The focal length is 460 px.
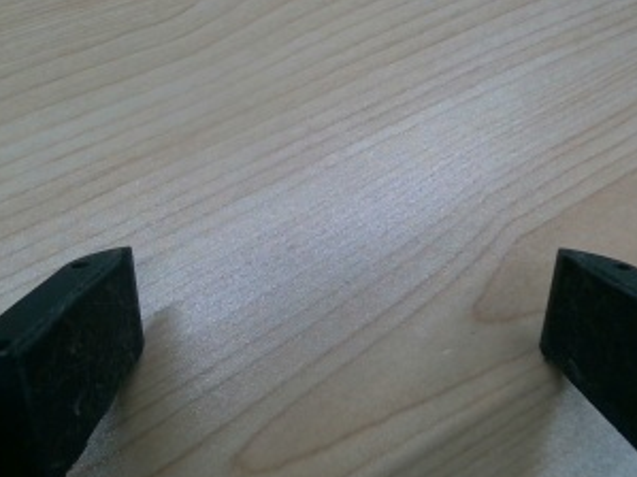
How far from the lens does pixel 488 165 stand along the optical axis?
125mm

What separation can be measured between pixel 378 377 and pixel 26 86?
12.9cm

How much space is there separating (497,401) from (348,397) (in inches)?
1.21

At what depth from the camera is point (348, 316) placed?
104mm

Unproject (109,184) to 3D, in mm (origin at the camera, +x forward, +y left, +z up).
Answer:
(118, 54, 14)

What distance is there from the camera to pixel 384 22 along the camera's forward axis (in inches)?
5.95

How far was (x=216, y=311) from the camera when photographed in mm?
103

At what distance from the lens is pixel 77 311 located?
6.6 cm

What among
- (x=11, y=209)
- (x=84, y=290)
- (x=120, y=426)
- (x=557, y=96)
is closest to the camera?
(x=84, y=290)

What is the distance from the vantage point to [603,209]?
0.120 metres

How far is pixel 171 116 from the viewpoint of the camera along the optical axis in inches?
5.08

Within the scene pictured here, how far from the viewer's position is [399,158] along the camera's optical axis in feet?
0.411

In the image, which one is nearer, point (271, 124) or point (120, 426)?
point (120, 426)

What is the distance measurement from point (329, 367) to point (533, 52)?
11.8 cm

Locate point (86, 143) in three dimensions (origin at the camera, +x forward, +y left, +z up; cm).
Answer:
(12.3, 6.3, 2.6)

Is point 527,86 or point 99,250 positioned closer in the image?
point 99,250

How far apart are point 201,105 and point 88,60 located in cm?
4.1

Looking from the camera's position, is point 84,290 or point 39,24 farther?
point 39,24

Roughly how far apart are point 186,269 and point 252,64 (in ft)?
0.226

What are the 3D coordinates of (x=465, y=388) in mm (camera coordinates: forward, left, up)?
(98, -31, -31)

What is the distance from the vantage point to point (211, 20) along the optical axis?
14.9 centimetres

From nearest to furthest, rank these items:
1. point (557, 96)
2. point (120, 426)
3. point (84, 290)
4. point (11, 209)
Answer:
point (84, 290) → point (120, 426) → point (11, 209) → point (557, 96)

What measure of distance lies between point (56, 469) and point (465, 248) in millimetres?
93
